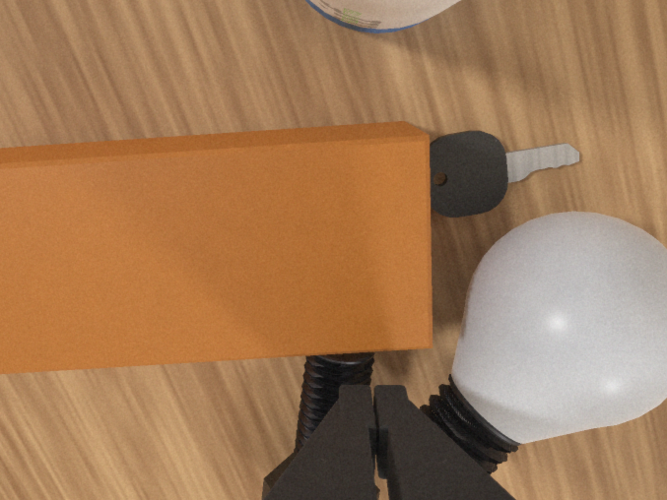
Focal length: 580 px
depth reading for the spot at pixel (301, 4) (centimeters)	15.2
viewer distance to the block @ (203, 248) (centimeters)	12.6
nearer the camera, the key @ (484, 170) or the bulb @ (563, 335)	bulb
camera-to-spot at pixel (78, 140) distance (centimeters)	16.2
